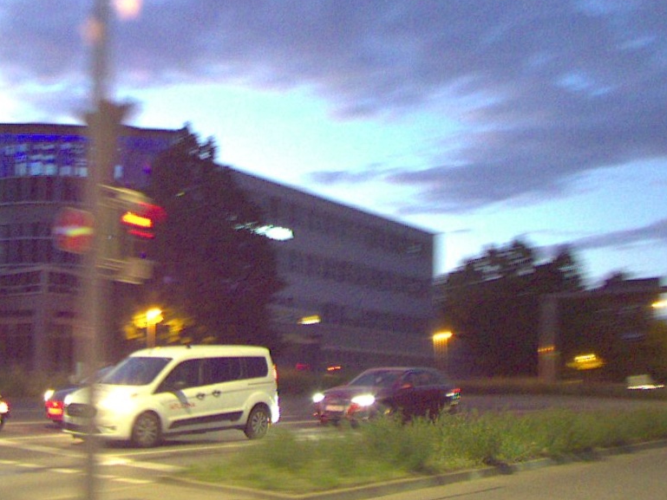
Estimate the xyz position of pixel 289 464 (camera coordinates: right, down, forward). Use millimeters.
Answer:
(-543, 2559, 10635)

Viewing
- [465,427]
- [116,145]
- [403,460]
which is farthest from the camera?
[465,427]

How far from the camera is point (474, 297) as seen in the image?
273ft

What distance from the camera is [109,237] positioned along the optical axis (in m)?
8.52

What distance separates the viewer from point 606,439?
1658cm

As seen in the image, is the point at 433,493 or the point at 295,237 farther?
the point at 295,237

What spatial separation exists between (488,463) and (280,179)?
56152mm

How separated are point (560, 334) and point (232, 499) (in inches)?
2810

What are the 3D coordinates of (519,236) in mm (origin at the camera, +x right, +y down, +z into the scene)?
(16406, -1016, 84553)

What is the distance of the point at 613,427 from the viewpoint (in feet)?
55.0

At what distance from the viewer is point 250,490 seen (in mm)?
9367

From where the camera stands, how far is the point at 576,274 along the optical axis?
7993cm

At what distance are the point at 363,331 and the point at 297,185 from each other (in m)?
12.4

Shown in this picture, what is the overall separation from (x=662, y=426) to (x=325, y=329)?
44.0 metres

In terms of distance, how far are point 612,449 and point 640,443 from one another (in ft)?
5.10

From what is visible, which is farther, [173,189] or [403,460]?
[173,189]

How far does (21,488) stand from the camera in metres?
9.23

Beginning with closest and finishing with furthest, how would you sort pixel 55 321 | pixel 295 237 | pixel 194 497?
pixel 194 497, pixel 55 321, pixel 295 237

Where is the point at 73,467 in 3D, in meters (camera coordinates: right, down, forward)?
(-3.59, 2.90, 11.34)

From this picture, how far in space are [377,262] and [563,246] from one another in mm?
15459

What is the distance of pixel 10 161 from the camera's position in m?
50.6

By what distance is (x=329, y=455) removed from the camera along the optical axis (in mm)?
11123

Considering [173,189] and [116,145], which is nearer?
[116,145]
